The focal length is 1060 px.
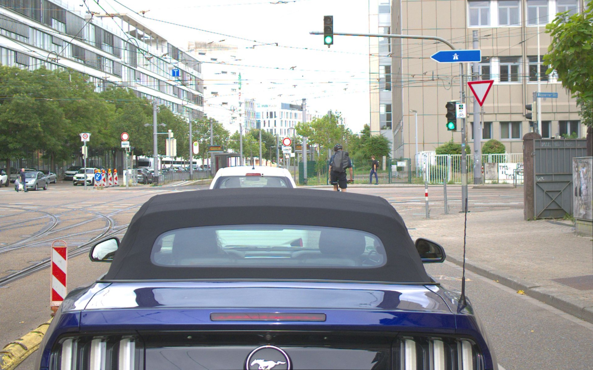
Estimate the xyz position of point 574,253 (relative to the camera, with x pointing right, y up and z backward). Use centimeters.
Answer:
(429, -110, -1623)

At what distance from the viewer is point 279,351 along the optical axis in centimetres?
358

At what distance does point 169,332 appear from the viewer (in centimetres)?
358

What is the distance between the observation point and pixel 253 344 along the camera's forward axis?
3539 mm

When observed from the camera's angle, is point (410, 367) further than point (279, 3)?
No

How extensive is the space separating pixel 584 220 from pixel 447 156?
182 ft

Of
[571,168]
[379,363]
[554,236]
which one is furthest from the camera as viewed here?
[571,168]

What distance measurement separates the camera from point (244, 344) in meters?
3.55

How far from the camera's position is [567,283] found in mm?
12822

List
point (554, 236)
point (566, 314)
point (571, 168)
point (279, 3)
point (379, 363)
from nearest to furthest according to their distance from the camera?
point (379, 363) → point (566, 314) → point (554, 236) → point (571, 168) → point (279, 3)

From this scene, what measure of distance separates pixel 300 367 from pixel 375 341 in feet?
0.94

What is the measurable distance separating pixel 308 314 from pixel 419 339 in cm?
42

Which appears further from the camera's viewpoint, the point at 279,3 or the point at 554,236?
the point at 279,3

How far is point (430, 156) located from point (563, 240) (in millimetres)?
61176

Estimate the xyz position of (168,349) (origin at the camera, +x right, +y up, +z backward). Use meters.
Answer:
(-0.42, -0.56, -3.54)

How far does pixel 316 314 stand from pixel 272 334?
266 mm

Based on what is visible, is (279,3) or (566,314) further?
(279,3)

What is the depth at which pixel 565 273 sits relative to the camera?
13.8 metres

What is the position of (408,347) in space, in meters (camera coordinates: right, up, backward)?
(0.39, -0.57, -3.64)

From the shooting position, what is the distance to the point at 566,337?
9534mm

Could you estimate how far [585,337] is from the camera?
962 centimetres

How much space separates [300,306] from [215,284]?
41cm

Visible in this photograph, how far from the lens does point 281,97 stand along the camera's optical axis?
70411 millimetres
